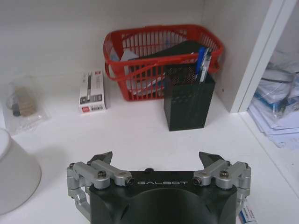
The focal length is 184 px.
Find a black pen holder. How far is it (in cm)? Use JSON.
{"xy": [189, 99], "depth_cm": 31.7}
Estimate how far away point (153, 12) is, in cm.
45.9
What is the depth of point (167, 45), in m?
0.505
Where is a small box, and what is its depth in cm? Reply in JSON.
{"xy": [92, 91], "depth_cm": 43.5}
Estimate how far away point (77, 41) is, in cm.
48.1
